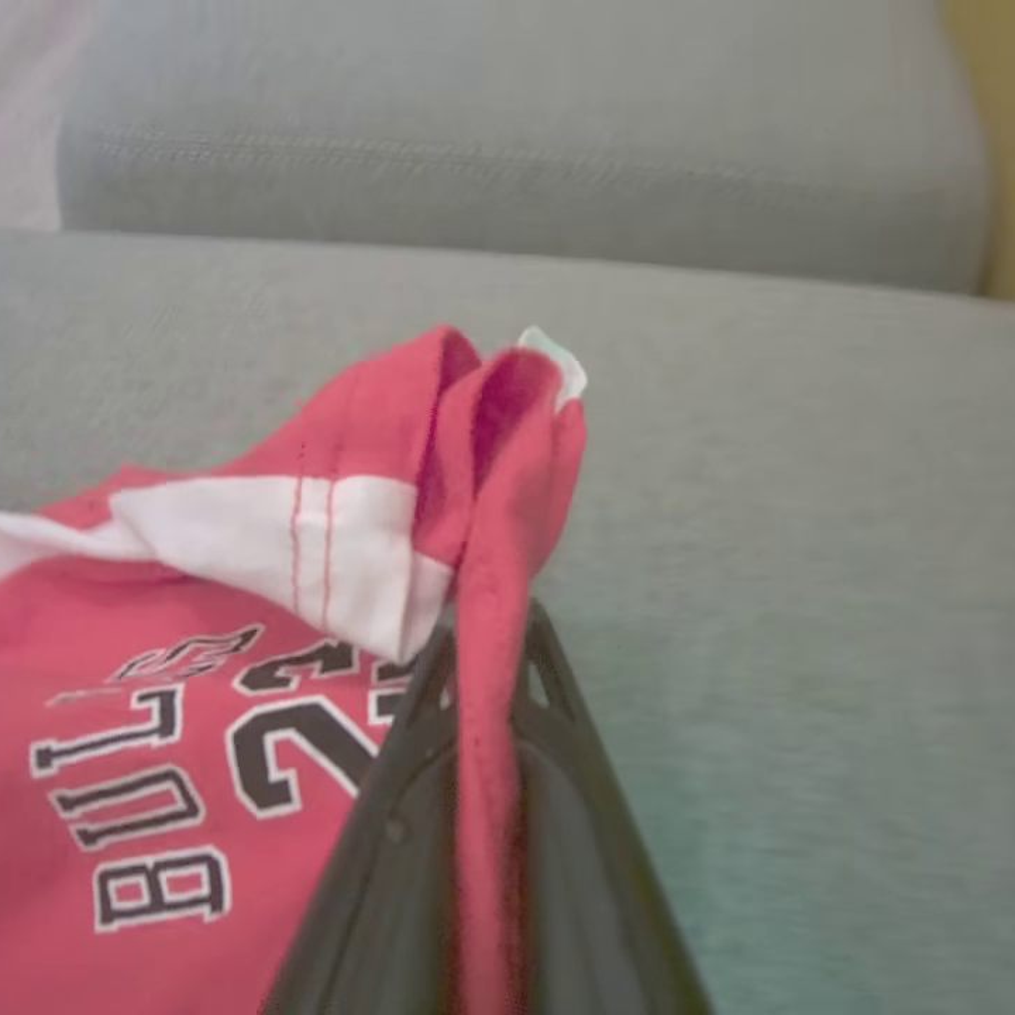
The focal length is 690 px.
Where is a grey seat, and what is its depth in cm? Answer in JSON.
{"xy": [736, 136], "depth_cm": 35.4}
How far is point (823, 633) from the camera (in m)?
0.183
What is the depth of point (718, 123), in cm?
35.5
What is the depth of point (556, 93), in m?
0.361
